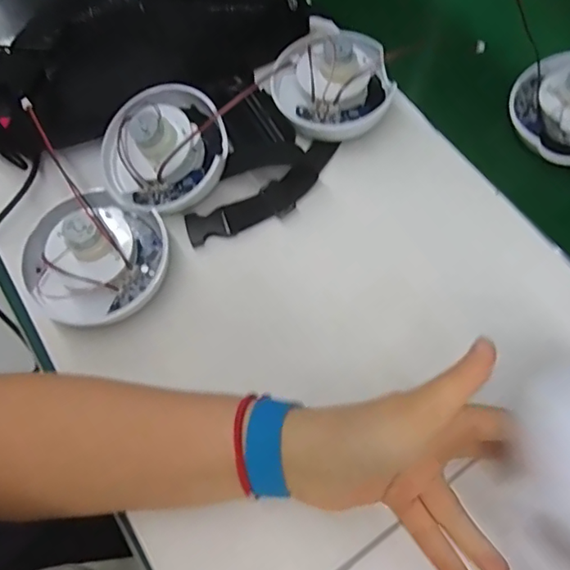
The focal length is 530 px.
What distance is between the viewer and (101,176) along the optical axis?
1.560 ft

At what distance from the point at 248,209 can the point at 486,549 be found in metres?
0.291

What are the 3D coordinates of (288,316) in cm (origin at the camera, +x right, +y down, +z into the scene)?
(0.3, 2.6, 45.3)

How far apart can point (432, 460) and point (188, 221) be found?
257mm

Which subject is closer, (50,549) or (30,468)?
(30,468)

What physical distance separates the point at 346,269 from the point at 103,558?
31.1 centimetres

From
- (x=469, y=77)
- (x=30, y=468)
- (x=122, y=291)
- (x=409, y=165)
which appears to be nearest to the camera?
(x=30, y=468)

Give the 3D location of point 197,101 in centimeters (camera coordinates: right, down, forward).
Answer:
(-7.3, -15.5, 44.0)

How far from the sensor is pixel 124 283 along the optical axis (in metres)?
0.395

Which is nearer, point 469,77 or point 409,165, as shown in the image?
point 409,165

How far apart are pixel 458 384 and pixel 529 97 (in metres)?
0.313

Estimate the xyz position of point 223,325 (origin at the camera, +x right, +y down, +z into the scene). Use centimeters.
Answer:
(-5.0, 3.2, 44.4)

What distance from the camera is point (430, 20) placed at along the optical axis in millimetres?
1036

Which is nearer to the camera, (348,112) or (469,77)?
(348,112)

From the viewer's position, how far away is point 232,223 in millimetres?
444

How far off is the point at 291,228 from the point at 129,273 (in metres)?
0.137

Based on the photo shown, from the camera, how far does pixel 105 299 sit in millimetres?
390

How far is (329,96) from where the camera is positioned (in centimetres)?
43.1

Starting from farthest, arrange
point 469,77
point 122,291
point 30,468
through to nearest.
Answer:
point 469,77 > point 122,291 > point 30,468

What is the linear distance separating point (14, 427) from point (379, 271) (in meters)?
0.288

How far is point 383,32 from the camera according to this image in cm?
103.9

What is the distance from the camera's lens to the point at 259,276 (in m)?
0.446

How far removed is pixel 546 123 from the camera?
0.452m
